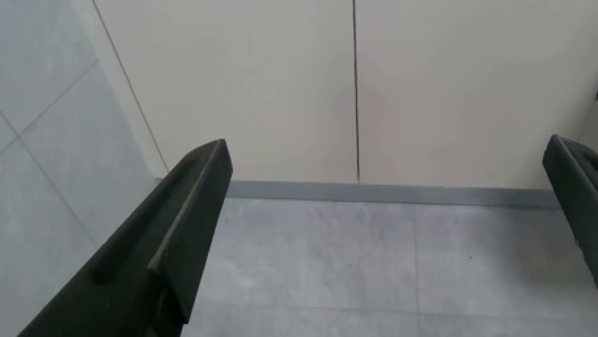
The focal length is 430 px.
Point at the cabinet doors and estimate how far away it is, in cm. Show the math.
Pixel: (334, 47)
Edges: (118, 55), (353, 55)
Apparent size = 353 - 118 = 235 px
Actual size ≈ 41.5 cm
Distance from the camera = focal length · actual size / apparent size = 430 · 41.5 / 235 = 75.9 cm
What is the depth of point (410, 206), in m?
1.041
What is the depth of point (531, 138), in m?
0.813
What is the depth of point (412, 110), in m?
0.788
